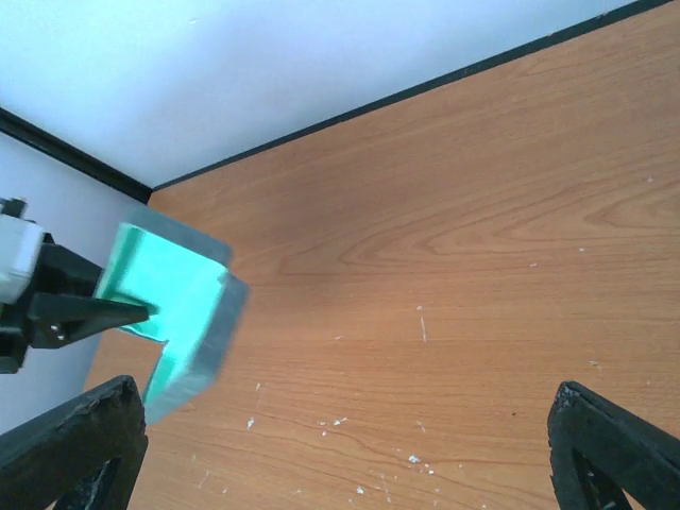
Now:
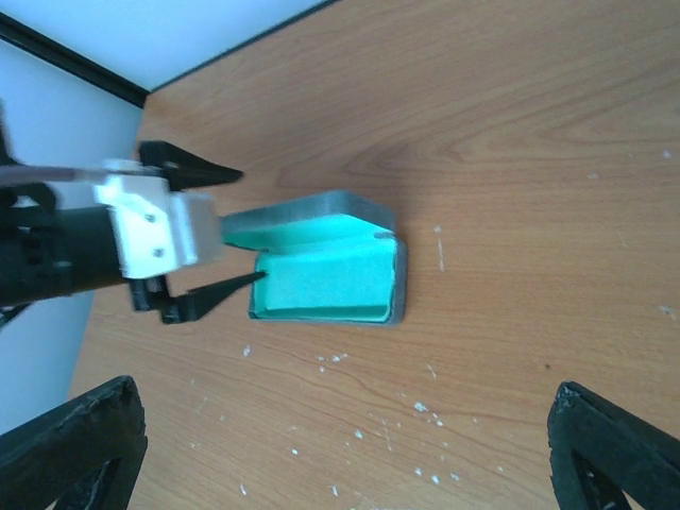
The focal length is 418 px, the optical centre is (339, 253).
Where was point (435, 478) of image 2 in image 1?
out of view
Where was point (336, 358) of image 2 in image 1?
[337, 422]
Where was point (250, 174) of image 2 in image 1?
[253, 263]
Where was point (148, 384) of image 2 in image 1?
[144, 464]
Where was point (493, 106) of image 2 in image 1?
[457, 212]
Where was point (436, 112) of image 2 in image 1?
[413, 215]
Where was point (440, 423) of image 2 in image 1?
[431, 471]
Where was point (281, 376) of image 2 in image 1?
[284, 443]
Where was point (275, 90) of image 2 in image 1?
[276, 193]
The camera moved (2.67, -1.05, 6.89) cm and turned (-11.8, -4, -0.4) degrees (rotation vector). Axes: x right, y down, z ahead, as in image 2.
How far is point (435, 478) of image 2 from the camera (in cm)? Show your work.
In image 1: out of view, so can't triangulate
Depth ~ 26.1 cm
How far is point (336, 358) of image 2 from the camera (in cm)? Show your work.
In image 1: (337, 422)
Lens distortion: small
Without the rotation = (337, 422) rotated by (11.8, 4, 0.4) degrees = (365, 329)
Shift in x = 365 - 336 = 29 px
Pixels from centre = 365 - 339 = 26 px
Depth = (focal length * move right - pixels from centre * move ahead) / shift = (418 * 2.67 - 26 * 6.89) / 29 = (1116.06 - 179.14) / 29 = 936.92 / 29 = 32.3 cm
